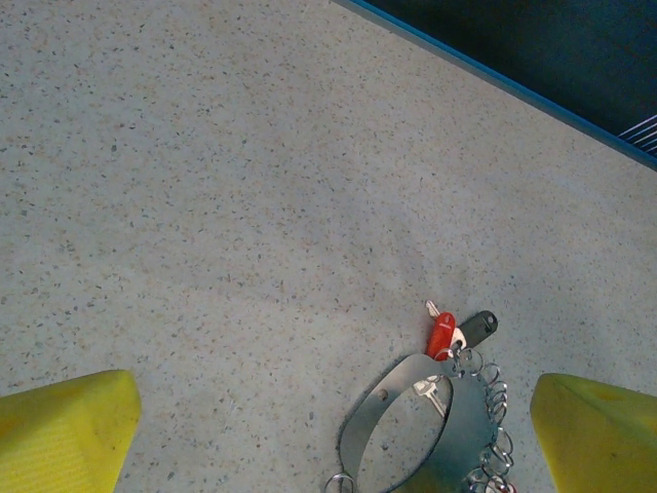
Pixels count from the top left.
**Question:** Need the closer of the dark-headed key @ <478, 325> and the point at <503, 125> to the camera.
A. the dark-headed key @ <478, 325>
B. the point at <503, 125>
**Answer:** A

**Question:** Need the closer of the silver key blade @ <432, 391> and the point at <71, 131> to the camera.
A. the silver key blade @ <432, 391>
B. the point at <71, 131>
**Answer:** B

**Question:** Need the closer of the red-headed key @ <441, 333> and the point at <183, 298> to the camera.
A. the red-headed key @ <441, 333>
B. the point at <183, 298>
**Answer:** B

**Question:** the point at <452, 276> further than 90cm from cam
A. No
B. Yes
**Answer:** A

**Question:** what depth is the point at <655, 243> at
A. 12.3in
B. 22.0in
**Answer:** B

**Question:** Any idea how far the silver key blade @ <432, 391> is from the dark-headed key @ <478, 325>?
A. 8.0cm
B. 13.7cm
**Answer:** A

